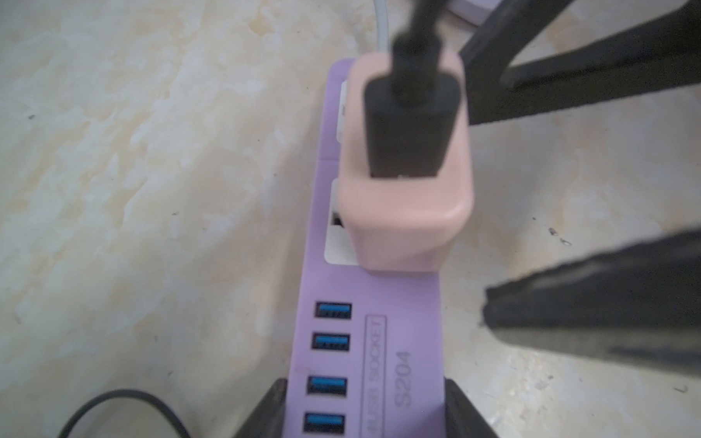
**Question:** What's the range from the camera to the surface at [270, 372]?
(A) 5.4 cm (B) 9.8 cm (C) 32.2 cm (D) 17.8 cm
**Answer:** (B)

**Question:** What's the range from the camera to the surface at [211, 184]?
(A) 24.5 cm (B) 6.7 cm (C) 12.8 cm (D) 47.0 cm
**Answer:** (C)

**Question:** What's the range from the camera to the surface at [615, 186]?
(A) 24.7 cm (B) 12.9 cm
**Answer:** (B)

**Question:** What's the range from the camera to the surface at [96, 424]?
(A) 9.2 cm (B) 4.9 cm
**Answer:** (A)

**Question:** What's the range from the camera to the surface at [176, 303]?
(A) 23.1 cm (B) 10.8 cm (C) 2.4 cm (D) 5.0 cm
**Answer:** (B)

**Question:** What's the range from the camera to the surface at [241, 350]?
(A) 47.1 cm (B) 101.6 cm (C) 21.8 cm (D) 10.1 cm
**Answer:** (D)

